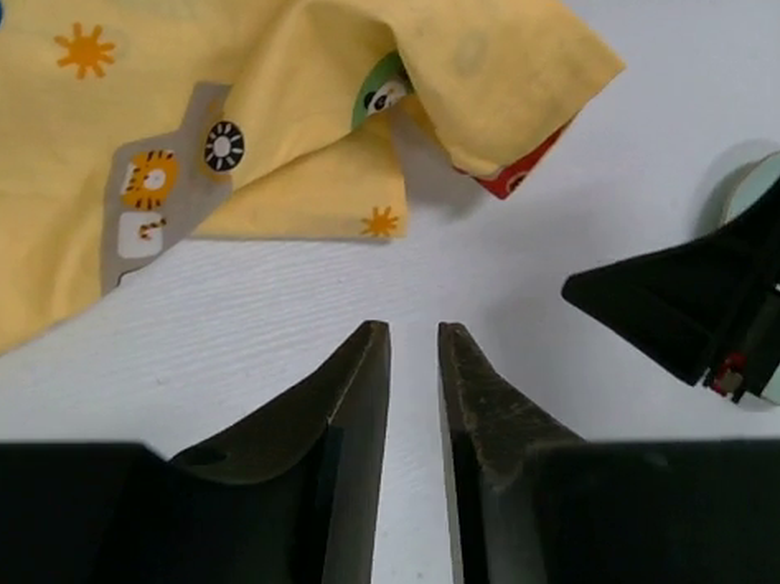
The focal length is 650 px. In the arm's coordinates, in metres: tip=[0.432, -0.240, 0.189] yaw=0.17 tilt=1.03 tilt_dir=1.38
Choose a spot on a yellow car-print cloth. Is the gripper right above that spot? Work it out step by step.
Yellow car-print cloth: at (121, 96)
Where the gripper would land: (232, 313)
Offset right in the image ≈ -0.049 m
Offset up in the image ≈ 0.094 m
Image right, in the arm's axes = (cos(yaw), sin(yaw)) = (cos(0.17), sin(0.17)) = (0.986, 0.169)
Image up, in the arm's axes = (-sin(yaw), cos(yaw)) = (-0.169, 0.986)
Move = offset right × image right + offset up × image up = -0.049 × (0.986, 0.169) + 0.094 × (-0.169, 0.986) = (-0.064, 0.084) m
New position = tip + move = (0.432, -0.240) + (-0.064, 0.084) = (0.368, -0.156) m
Distance to move = √((-0.064)² + 0.084²) = 0.106 m
Lined up (within 0.02 m)? 0.106 ≥ 0.02, so no
